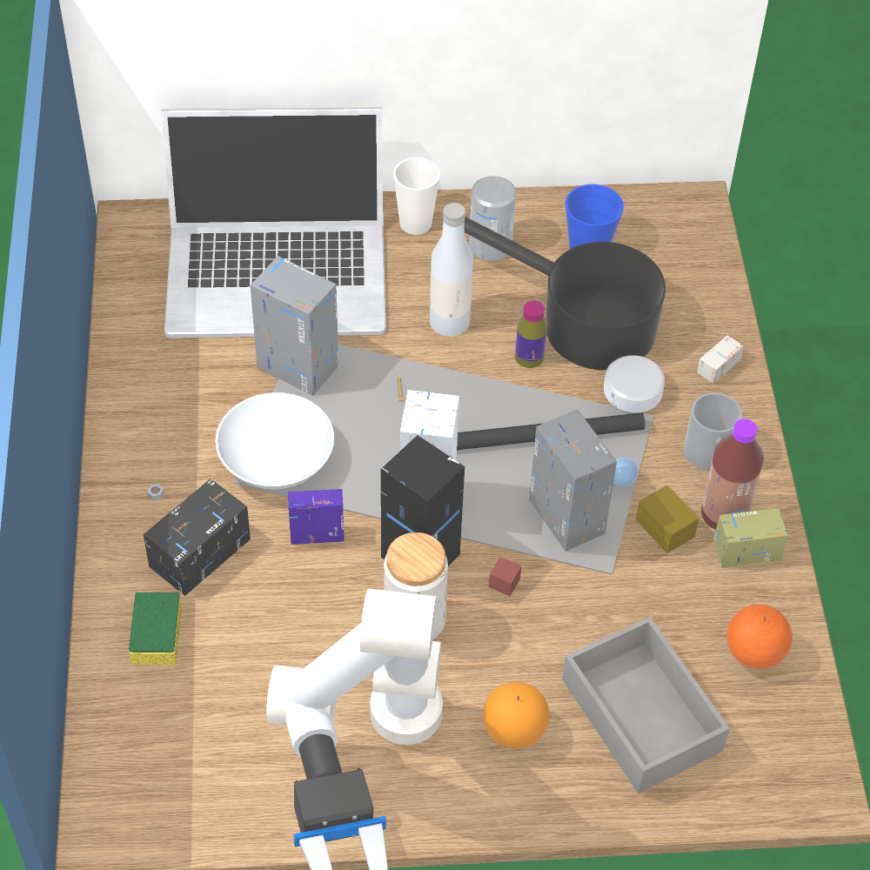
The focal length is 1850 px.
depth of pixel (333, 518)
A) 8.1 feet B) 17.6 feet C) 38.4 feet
A
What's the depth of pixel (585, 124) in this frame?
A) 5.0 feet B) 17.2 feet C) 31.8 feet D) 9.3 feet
D
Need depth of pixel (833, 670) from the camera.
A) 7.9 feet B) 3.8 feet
A
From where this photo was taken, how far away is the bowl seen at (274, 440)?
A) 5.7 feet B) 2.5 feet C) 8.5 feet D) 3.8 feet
C
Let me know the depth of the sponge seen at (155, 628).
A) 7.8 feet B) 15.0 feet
A
